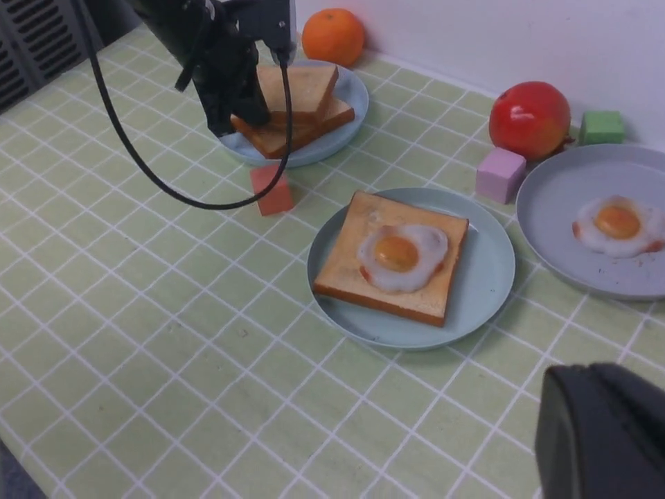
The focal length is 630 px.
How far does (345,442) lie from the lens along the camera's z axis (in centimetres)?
48.2

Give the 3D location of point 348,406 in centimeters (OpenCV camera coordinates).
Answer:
(1.2, 12.6, 50.1)

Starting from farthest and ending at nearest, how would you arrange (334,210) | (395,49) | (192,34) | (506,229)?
1. (395,49)
2. (334,210)
3. (506,229)
4. (192,34)

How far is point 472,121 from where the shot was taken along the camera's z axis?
710mm

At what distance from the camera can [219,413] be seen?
51.2 centimetres

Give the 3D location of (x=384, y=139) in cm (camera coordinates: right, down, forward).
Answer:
(5.9, -12.4, 70.9)

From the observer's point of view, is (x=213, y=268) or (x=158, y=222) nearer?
(x=213, y=268)

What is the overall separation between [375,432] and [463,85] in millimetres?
448

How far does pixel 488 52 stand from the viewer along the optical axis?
2.318ft

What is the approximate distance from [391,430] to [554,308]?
0.177m

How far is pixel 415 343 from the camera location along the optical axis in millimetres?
525

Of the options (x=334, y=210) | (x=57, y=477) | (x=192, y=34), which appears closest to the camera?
(x=57, y=477)

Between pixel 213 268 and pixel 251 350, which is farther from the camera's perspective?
pixel 213 268

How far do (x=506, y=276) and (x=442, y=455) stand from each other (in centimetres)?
16.8

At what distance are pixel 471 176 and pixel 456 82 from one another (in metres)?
0.163

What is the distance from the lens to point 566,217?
59.5 centimetres

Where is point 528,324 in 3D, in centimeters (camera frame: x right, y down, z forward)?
(16.5, 6.3, 52.8)

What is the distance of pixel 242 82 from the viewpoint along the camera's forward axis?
0.616 meters

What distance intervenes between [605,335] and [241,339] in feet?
1.006

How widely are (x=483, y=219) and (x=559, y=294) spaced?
3.91 inches

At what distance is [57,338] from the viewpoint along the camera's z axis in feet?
1.916

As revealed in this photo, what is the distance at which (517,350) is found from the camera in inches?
20.22

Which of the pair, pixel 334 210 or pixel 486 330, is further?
pixel 334 210
